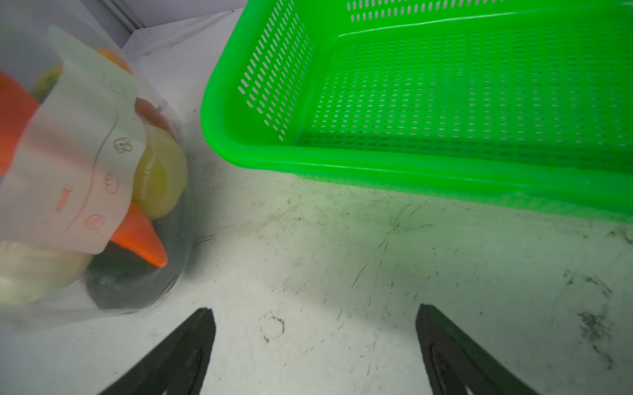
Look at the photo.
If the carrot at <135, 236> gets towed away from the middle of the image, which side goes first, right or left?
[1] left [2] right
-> [1] left
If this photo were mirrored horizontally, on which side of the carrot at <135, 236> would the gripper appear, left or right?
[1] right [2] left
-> [2] left
